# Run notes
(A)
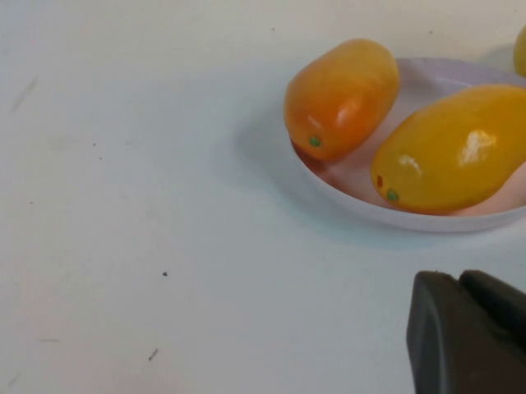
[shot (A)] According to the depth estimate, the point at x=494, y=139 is 26.1 centimeters from the camera.
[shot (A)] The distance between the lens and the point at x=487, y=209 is 29.1 centimeters.
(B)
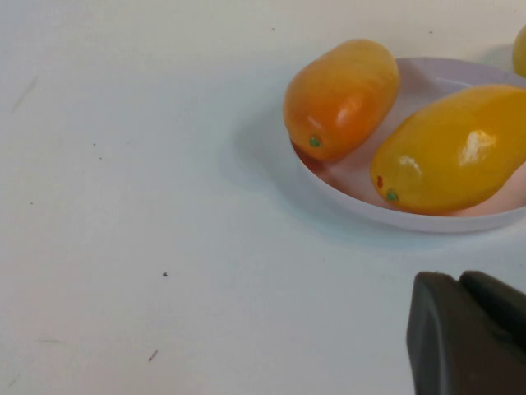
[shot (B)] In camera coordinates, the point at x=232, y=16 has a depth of 56.1 centimeters.
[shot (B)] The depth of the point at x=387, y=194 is 28.4 centimeters.
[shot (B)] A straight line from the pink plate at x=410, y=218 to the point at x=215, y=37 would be 33.7 centimeters long.
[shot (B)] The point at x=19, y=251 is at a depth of 31.1 centimeters.
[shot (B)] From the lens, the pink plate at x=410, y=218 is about 27.0 centimeters away.
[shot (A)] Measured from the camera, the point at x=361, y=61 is 32.3 centimeters away.
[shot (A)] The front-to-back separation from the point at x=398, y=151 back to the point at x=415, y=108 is 10.3 centimeters.
